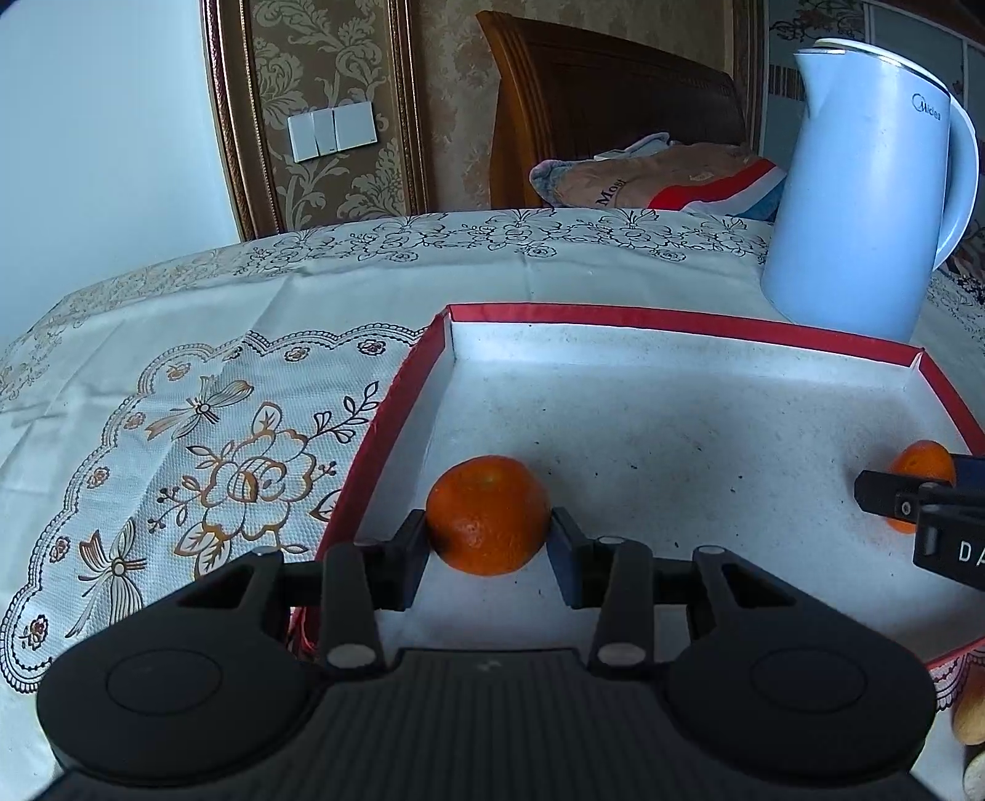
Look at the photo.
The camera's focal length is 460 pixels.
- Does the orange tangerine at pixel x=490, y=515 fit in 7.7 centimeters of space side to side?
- yes
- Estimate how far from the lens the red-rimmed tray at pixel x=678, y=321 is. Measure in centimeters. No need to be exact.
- approximately 23 centimeters
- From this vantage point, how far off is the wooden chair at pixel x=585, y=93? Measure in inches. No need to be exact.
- approximately 39 inches
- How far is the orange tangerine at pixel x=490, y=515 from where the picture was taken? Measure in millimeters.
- approximately 135 millimeters
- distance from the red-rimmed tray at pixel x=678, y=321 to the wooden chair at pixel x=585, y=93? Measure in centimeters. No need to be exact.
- approximately 113 centimeters
